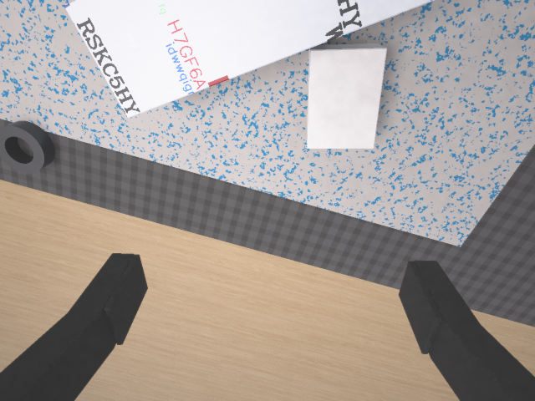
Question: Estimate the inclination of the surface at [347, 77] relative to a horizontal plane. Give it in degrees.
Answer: About 0 degrees.

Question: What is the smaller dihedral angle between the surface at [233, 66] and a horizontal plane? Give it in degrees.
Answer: About 0 degrees.

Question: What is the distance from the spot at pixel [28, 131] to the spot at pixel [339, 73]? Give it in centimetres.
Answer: About 33.1 centimeters.

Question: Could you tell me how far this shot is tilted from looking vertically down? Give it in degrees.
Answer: About 30 degrees.

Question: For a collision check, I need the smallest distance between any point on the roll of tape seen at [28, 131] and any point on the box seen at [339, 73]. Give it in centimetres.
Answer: About 29.0 centimeters.

